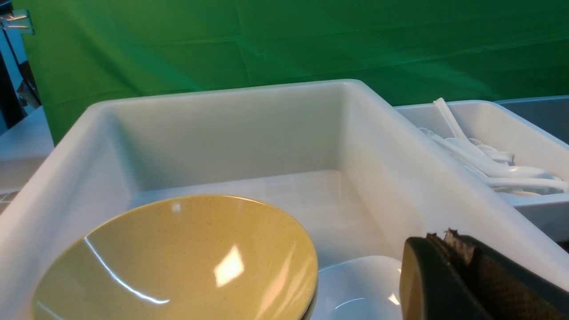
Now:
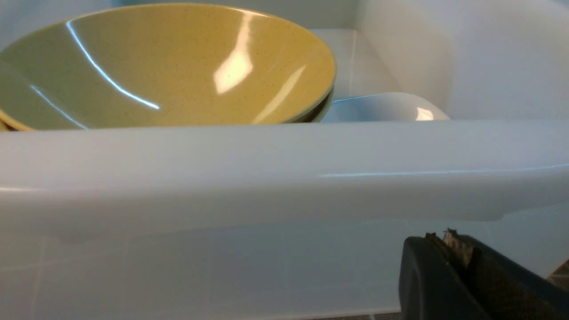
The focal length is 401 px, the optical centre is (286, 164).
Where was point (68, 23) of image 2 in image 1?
[86, 238]
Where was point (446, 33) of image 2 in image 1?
[414, 199]
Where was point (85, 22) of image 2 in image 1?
[100, 233]
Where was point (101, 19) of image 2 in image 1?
[117, 224]
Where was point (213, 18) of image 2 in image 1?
[212, 205]
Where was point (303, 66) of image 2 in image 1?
[292, 250]
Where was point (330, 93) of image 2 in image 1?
[315, 296]
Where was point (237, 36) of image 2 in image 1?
[234, 218]
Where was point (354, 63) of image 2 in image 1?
[340, 211]
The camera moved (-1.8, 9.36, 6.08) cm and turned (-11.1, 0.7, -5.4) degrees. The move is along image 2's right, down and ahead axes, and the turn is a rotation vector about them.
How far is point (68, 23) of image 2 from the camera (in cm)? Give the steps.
Same point in image 1: (86, 238)
Lens distortion: small
Corrected for the turn = (86, 238) rotated by (11.1, -0.7, 5.4) degrees = (80, 141)
Disparity in y = 141 - 23 = 118 px
Pixels from centre = 141 - 164 = -23 px
Depth = (focal length × move down - pixels from centre × move ahead) / disparity = (401 × 9.36 - (-23) × 6.08) / 118 = (3753.36 - (-139.84)) / 118 = 3893.2 / 118 = 33.0 cm
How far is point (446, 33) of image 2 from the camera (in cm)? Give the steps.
Same point in image 1: (414, 199)
Lens distortion: small
Corrected for the turn = (414, 199) rotated by (11.1, -0.7, 5.4) degrees = (408, 133)
Disparity in y = 133 - 33 = 100 px
Pixels from centre = 133 - 164 = -31 px
Depth = (focal length × move down - pixels from centre × move ahead) / disparity = (401 × 9.36 - (-31) × 6.08) / 100 = (3753.36 - (-188.48)) / 100 = 3941.84 / 100 = 39.4 cm
